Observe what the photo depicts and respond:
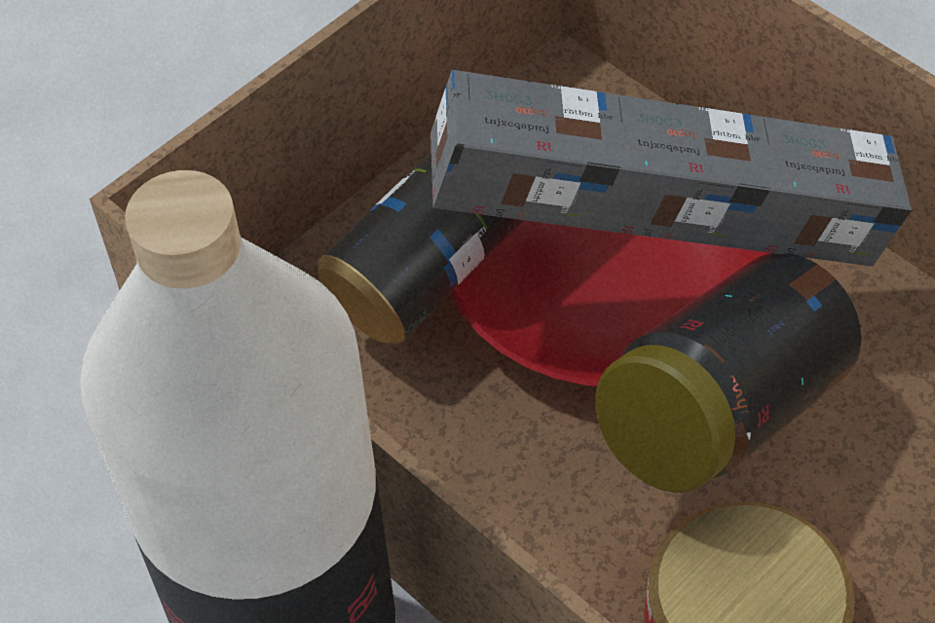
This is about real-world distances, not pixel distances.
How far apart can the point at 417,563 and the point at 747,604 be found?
137 mm

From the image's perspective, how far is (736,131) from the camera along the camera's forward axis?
0.720 m

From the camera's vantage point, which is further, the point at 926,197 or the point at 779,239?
the point at 926,197

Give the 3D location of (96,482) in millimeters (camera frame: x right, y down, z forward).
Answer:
(-170, 79, 782)

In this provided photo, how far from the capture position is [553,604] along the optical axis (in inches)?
24.40

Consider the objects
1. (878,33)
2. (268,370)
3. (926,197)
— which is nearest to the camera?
(268,370)

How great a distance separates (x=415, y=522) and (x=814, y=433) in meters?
0.212

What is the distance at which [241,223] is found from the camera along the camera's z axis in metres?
0.810

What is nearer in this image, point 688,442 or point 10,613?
point 688,442

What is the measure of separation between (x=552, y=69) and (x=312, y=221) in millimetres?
162

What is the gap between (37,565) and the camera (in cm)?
75.8

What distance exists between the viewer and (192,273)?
473 millimetres

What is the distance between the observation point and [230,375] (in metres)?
0.497

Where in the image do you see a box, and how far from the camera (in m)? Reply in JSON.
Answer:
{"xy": [664, 170], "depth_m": 0.696}

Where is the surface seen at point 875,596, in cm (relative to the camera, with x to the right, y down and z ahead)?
(17.6, 12.3, 73.6)

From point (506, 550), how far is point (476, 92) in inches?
7.54

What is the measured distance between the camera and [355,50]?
31.37 inches

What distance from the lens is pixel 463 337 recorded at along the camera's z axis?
81.9 cm
